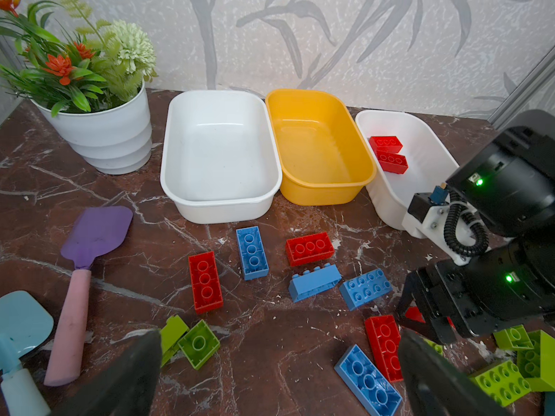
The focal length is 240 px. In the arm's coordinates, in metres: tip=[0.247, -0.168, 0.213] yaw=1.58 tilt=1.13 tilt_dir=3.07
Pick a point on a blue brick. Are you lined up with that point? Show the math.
Blue brick: at (370, 285)
Where the gripper would land, going straight down: (244, 385)
Error right in the picture ≈ 0.160 m
Error up in the picture ≈ 0.103 m
Picture right, in the arm's axes = (cos(yaw), sin(yaw)) = (cos(1.58), sin(1.58)) = (-0.009, 1.000)
Picture up, in the arm's axes = (-sin(yaw), cos(yaw)) = (-1.000, -0.009)
Move = error right * picture right + error up * picture up = 0.160 * (-0.009, 1.000) + 0.103 * (-1.000, -0.009) = (-0.104, 0.159) m
Target = tip + move = (0.247, -0.168) + (-0.104, 0.159) = (0.143, -0.009) m
Length of the move = sqrt((-0.104)^2 + 0.159^2) = 0.190 m
Lined up (within 0.02 m)? 0.190 >= 0.02, so no
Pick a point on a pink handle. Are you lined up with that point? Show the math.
Pink handle: at (62, 373)
Where the gripper would land, going straight down: (244, 385)
Error right in the picture ≈ -0.169 m
Error up in the picture ≈ 0.008 m
Picture right, in the arm's axes = (cos(yaw), sin(yaw)) = (cos(1.58), sin(1.58)) = (-0.009, 1.000)
Picture up, in the arm's axes = (-sin(yaw), cos(yaw)) = (-1.000, -0.009)
Move = error right * picture right + error up * picture up = -0.169 * (-0.009, 1.000) + 0.008 * (-1.000, -0.009) = (-0.006, -0.169) m
Target = tip + move = (0.247, -0.168) + (-0.006, -0.169) = (0.241, -0.337) m
Length of the move = sqrt((-0.006)^2 + (-0.169)^2) = 0.169 m
Lined up (within 0.02 m)? 0.169 >= 0.02, so no
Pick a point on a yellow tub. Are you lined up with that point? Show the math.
Yellow tub: at (328, 165)
Where the gripper would land, going straight down: (244, 385)
Error right in the picture ≈ 0.137 m
Error up in the picture ≈ 0.332 m
Picture right, in the arm's axes = (cos(yaw), sin(yaw)) = (cos(1.58), sin(1.58)) = (-0.009, 1.000)
Picture up, in the arm's axes = (-sin(yaw), cos(yaw)) = (-1.000, -0.009)
Move = error right * picture right + error up * picture up = 0.137 * (-0.009, 1.000) + 0.332 * (-1.000, -0.009) = (-0.333, 0.134) m
Target = tip + move = (0.247, -0.168) + (-0.333, 0.134) = (-0.086, -0.034) m
Length of the move = sqrt((-0.333)^2 + 0.134^2) = 0.359 m
Lined up (within 0.02 m)? 0.359 >= 0.02, so no
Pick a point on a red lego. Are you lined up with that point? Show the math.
Red lego: at (208, 300)
Where the gripper would land, going straight down: (244, 385)
Error right in the picture ≈ -0.049 m
Error up in the picture ≈ 0.076 m
Picture right, in the arm's axes = (cos(yaw), sin(yaw)) = (cos(1.58), sin(1.58)) = (-0.009, 1.000)
Picture up, in the arm's axes = (-sin(yaw), cos(yaw)) = (-1.000, -0.009)
Move = error right * picture right + error up * picture up = -0.049 * (-0.009, 1.000) + 0.076 * (-1.000, -0.009) = (-0.076, -0.050) m
Target = tip + move = (0.247, -0.168) + (-0.076, -0.050) = (0.171, -0.218) m
Length of the move = sqrt((-0.076)^2 + (-0.050)^2) = 0.091 m
Lined up (within 0.02 m)? 0.091 >= 0.02, so no
